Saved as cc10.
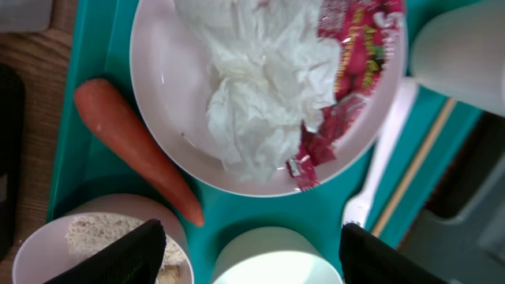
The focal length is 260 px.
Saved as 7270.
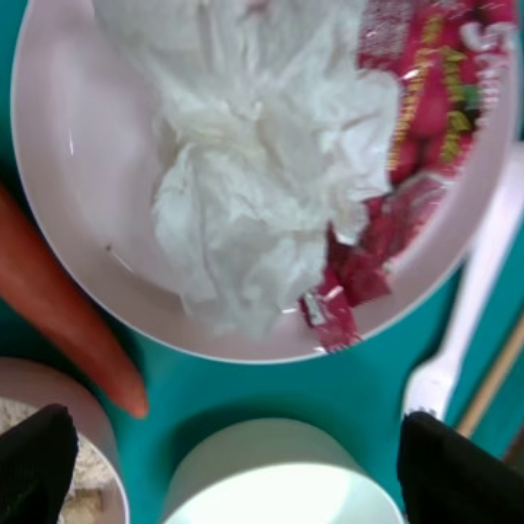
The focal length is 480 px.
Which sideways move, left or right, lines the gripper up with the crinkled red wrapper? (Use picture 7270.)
right
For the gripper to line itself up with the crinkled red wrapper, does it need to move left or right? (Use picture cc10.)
right
